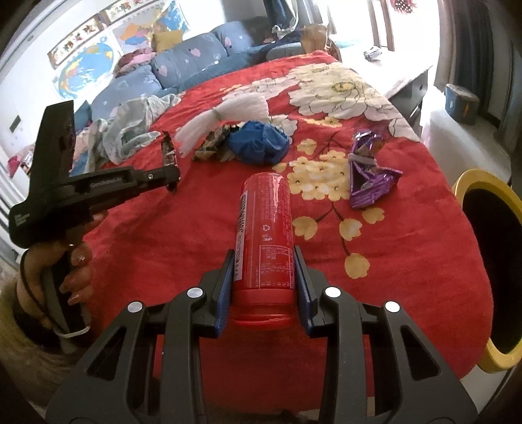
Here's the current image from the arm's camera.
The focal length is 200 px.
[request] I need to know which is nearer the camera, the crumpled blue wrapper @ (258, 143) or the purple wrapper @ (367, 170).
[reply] the purple wrapper
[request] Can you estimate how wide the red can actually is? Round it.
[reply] 3 cm
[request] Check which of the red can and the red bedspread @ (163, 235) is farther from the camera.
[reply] the red bedspread
